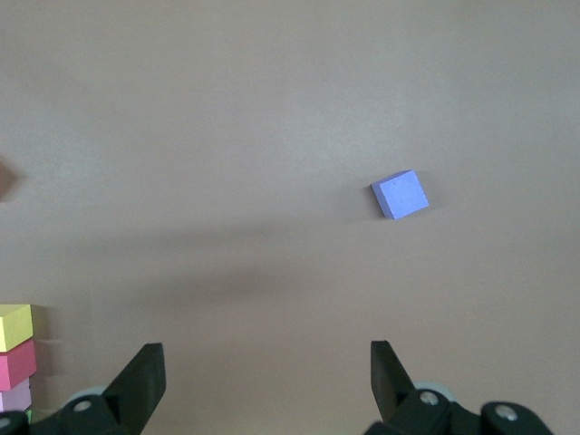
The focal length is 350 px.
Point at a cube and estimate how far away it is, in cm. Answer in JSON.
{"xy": [400, 192], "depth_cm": 54.0}
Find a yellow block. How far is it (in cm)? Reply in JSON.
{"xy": [14, 316], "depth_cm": 58.9}
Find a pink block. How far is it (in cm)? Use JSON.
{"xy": [19, 362], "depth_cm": 59.6}
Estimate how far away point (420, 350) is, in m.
0.635
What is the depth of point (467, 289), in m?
0.621
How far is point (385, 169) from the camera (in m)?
0.595
